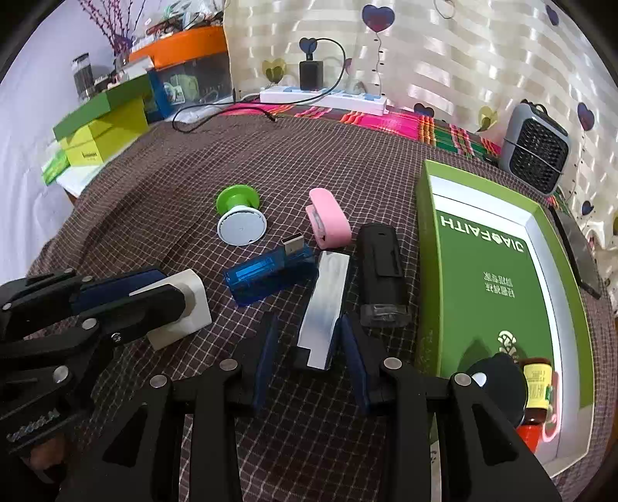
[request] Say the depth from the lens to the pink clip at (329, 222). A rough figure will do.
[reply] roughly 15 cm
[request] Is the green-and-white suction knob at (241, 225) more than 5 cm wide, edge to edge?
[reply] no
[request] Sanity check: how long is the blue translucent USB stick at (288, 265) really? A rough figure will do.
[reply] roughly 5 cm
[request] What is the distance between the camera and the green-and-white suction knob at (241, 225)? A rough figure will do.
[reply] roughly 15 cm
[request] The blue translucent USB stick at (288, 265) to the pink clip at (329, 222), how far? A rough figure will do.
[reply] roughly 4 cm
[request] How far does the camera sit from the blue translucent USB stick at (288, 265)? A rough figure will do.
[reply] roughly 13 cm
